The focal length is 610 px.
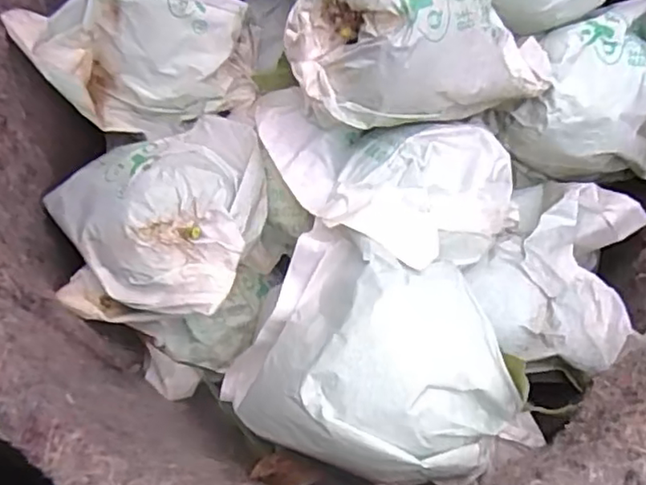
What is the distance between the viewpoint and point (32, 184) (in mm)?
310

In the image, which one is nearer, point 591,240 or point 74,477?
point 74,477

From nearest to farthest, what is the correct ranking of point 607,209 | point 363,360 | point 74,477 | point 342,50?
point 74,477, point 363,360, point 342,50, point 607,209

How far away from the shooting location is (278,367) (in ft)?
0.865

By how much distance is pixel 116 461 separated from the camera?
20.7 cm

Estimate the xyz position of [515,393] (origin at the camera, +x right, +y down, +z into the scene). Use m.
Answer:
(0.076, 0.059, 0.245)

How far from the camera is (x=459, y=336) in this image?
0.788 feet

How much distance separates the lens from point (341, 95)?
0.940ft

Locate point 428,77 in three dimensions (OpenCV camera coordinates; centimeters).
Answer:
(4.7, -7.4, 27.1)

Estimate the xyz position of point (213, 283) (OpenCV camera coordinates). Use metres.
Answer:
(-0.052, 0.019, 0.292)

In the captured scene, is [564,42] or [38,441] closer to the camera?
[38,441]

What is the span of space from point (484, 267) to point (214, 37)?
18.6 centimetres

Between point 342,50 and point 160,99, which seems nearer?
point 342,50

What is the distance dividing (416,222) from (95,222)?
5.98 inches

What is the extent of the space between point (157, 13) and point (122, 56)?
0.030 m

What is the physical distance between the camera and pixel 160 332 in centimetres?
33.5

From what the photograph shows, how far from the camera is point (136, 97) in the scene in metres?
0.331

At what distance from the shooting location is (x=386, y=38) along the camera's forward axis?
262mm

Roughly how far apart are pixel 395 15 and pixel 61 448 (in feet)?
0.689

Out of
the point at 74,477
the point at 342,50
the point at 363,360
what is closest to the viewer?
the point at 74,477

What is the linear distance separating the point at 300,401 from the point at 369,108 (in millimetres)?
134

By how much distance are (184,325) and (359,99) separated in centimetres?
15.2

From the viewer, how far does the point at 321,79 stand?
0.944 feet
